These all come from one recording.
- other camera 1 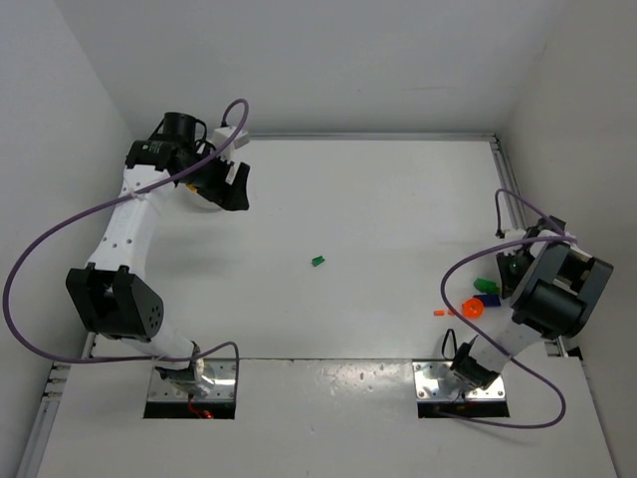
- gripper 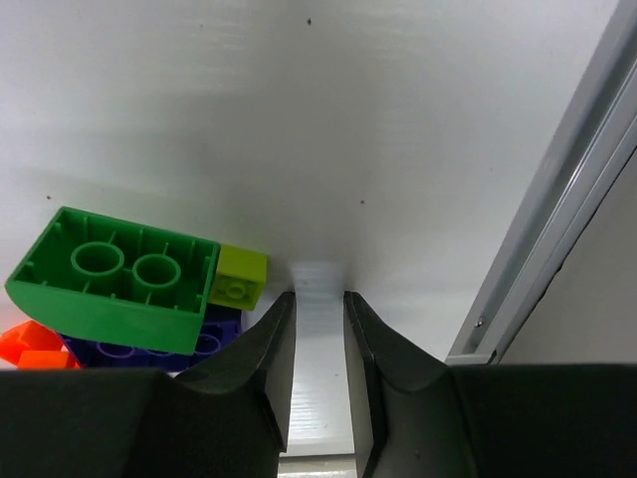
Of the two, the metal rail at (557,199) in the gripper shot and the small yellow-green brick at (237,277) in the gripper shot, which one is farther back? The metal rail, I'd say.
